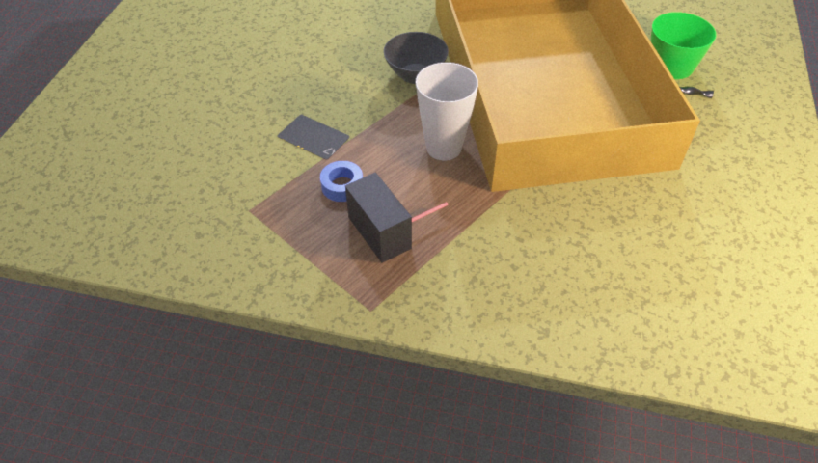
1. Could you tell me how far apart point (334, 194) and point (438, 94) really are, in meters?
0.189
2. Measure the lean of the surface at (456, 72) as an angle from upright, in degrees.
5
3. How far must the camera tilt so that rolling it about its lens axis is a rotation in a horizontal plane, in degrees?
39
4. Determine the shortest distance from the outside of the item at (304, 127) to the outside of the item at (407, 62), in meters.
0.121
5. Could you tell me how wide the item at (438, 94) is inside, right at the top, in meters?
0.073
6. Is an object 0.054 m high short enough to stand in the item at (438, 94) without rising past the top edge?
Yes
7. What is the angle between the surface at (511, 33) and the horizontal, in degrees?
0
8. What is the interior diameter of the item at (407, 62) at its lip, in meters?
0.090
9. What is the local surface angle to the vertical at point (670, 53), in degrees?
10
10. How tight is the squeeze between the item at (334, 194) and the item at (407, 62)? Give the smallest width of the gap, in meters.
0.173
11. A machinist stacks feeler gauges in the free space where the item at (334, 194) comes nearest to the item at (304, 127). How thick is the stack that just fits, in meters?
0.027
